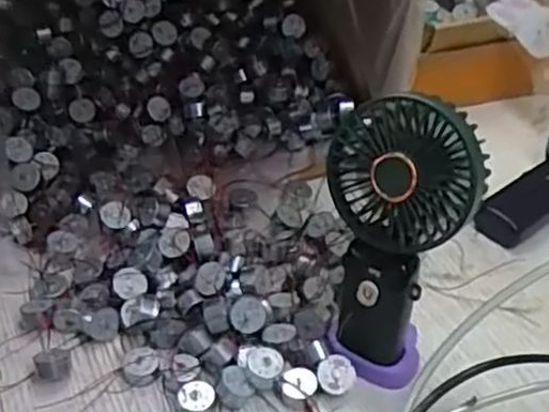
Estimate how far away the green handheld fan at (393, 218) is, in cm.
43.3
